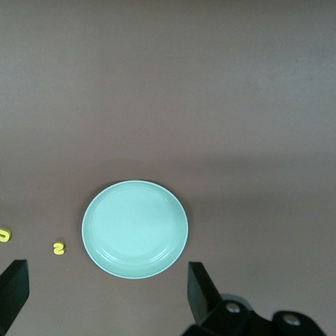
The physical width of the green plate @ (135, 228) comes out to 20 cm.
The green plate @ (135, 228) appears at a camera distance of 52 cm.
